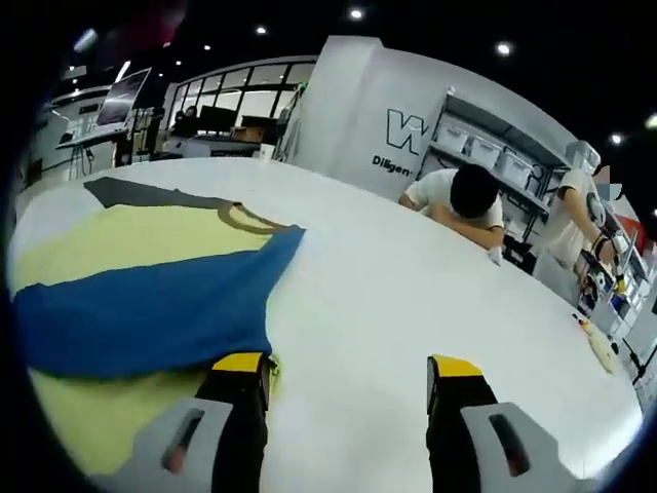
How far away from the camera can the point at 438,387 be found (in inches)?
2.78

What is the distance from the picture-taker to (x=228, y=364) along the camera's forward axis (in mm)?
82

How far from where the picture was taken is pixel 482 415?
0.151 feet

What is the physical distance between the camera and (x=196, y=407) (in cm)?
4.8

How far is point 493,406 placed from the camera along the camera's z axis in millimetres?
49

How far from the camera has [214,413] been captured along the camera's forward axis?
47 mm
